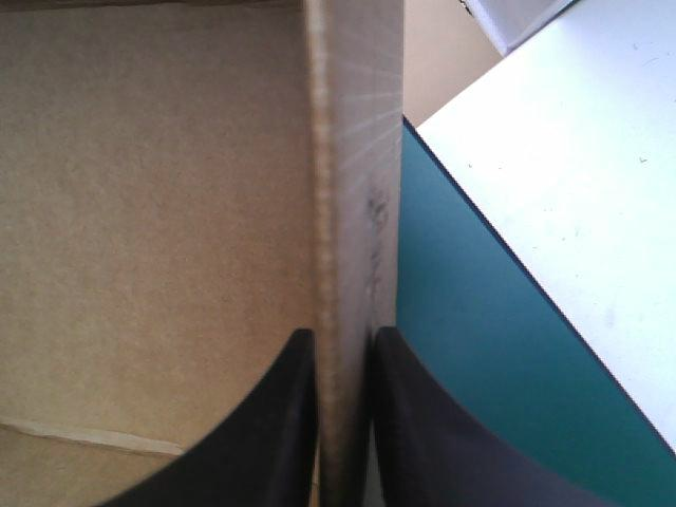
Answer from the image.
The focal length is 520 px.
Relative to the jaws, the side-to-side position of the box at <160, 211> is 6 centimeters left.
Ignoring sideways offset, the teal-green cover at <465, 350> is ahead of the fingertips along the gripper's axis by 11 centimeters.
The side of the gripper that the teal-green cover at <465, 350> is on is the right.
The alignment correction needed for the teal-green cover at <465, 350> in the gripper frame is 6 centimeters right and 7 centimeters down.
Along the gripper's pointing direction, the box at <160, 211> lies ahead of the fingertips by 7 centimeters.
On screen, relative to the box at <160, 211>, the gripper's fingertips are lower.
